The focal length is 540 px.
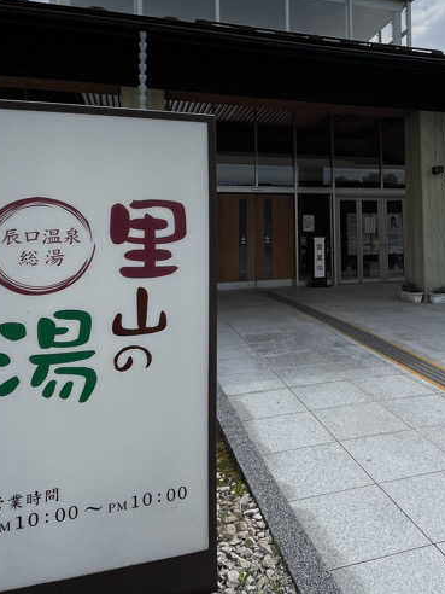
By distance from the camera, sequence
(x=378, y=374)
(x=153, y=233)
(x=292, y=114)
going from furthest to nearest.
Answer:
(x=292, y=114) → (x=378, y=374) → (x=153, y=233)

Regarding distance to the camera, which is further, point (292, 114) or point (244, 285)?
point (244, 285)

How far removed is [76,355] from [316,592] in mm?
1669

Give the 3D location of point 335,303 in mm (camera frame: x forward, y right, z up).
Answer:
(11688, 2502, -76)

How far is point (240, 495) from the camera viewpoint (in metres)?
4.12

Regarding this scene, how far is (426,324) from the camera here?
9108 mm

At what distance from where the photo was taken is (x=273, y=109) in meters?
11.5

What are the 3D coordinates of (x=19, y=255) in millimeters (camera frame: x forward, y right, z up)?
(2668, -889, 221)

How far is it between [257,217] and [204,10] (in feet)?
20.5

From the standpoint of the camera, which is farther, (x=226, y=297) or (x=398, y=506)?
(x=226, y=297)

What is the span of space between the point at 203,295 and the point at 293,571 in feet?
5.07

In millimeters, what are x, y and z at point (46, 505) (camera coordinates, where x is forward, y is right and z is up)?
(2901, -769, -915)

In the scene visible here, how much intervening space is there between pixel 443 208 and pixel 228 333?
17.7 feet

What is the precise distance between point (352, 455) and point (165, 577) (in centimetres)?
191

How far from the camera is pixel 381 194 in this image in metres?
14.7

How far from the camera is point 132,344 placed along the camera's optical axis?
284 centimetres

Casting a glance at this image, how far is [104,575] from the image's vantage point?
9.86ft

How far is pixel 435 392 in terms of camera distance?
576 centimetres

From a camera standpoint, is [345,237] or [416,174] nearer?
[416,174]

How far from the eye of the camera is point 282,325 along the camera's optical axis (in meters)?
9.69

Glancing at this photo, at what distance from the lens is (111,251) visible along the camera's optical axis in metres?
2.74

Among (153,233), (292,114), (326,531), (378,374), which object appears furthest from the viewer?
(292,114)

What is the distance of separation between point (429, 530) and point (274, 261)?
38.9ft
